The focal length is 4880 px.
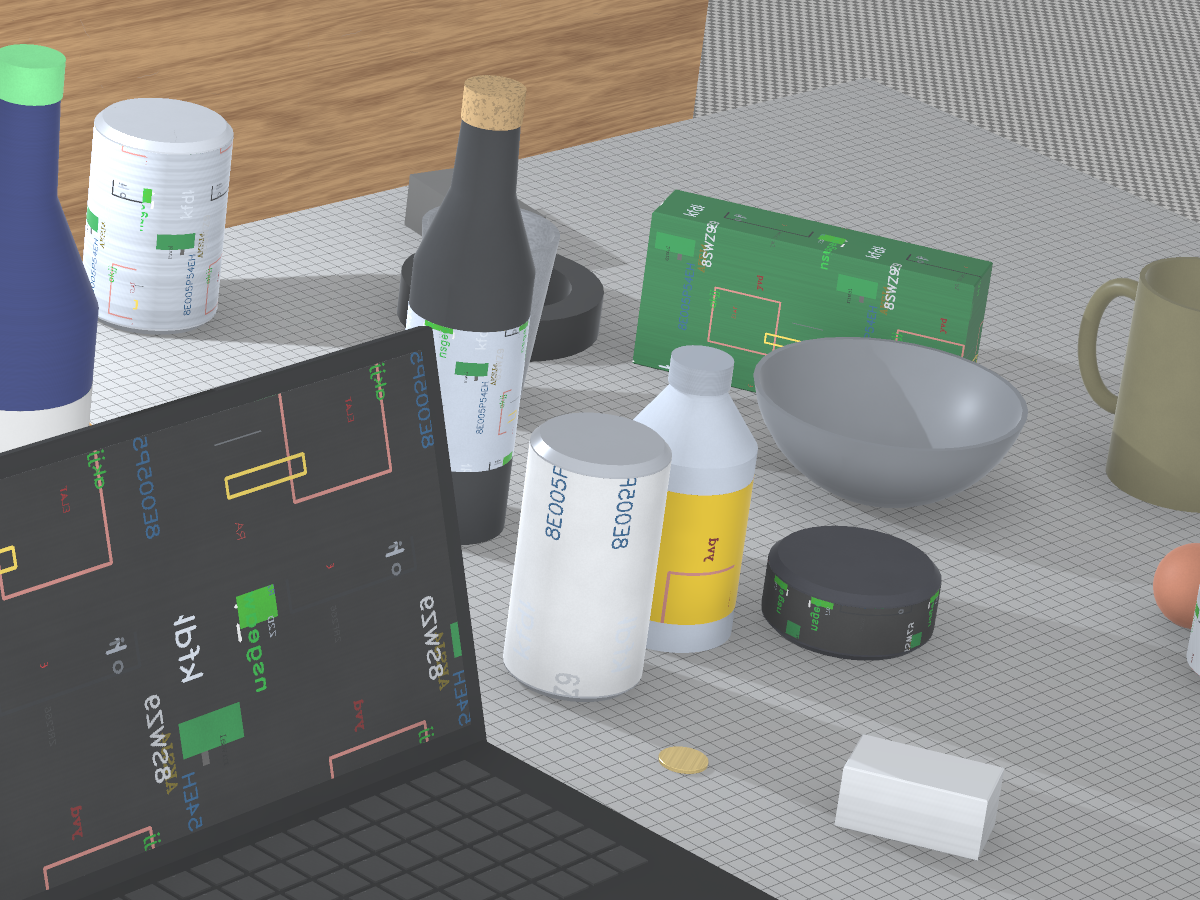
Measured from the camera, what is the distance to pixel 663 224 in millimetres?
2613

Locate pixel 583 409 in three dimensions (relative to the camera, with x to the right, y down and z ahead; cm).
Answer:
(-0.9, -2.1, 258.5)

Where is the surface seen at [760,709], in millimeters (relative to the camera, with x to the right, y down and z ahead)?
(75, 122, 2290)

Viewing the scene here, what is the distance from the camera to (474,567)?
239.3 cm

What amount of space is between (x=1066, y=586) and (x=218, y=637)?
0.546 meters

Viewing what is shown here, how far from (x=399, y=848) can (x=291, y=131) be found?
0.969 metres

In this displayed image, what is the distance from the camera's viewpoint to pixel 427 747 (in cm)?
217.7

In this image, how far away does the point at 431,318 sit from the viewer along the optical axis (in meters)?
2.370

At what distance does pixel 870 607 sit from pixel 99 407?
43.8 centimetres

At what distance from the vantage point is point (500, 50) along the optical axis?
10.164ft

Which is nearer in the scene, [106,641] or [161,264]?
[106,641]

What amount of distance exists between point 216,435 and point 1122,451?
2.167ft

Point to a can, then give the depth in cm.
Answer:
[586,556], 223.9 cm

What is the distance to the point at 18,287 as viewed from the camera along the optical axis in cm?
211.8

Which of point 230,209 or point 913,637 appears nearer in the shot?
point 913,637

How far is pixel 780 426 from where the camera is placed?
2490 mm

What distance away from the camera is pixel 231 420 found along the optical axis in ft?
6.822

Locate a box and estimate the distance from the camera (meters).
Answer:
[794, 286], 2.602 meters
